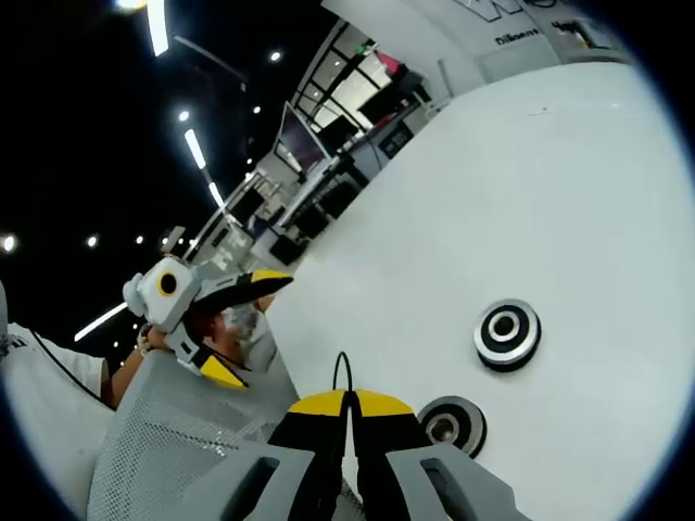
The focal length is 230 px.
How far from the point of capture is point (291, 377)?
0.265 m

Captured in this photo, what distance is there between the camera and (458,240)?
0.697 feet

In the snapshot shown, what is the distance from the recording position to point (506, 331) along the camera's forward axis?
10.5 centimetres

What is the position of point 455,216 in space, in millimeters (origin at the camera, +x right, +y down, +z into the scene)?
(122, -69, 240)

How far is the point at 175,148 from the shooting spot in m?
2.096

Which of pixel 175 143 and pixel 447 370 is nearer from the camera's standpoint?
pixel 447 370

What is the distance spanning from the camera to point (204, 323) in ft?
0.775

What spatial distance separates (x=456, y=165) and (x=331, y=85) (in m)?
4.064

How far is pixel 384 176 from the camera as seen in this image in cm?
55.1

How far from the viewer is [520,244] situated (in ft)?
0.495

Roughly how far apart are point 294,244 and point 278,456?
3907mm

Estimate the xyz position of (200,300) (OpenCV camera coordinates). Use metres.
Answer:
(-0.171, 0.028, 0.222)

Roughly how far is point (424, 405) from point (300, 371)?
17.3 cm

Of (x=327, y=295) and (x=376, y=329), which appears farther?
(x=327, y=295)

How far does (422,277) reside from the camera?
0.219 metres

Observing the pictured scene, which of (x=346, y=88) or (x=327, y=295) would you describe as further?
(x=346, y=88)

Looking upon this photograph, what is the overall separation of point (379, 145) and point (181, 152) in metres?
2.820

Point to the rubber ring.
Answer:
(342,370)
